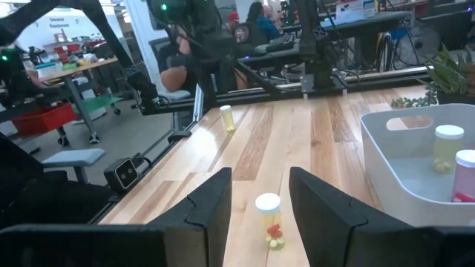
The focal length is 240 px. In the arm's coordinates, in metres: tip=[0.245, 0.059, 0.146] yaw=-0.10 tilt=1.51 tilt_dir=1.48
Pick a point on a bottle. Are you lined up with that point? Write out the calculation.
Bottle: pixel (269, 219)
Spot straight below the gripper: below the picture
Gap right in the picture ≈ 0.002 m
Gap up in the picture ≈ 0.106 m
Picture right, in the arm's axes = (cos(yaw), sin(yaw)) = (cos(-0.10), sin(-0.10)) = (0.995, -0.100)
Picture up, in the arm's axes = (-sin(yaw), cos(yaw)) = (0.100, 0.995)
Move = gap right × picture right + gap up × picture up = 0.002 × (0.995, -0.100) + 0.106 × (0.100, 0.995) = (0.013, 0.105) m
Target = tip + move = (0.245, 0.059) + (0.013, 0.105) = (0.258, 0.164) m
Distance to move = √(0.013² + 0.105²) = 0.106 m
Lined up (within 0.02 m)? 0.106 ≥ 0.02, so no
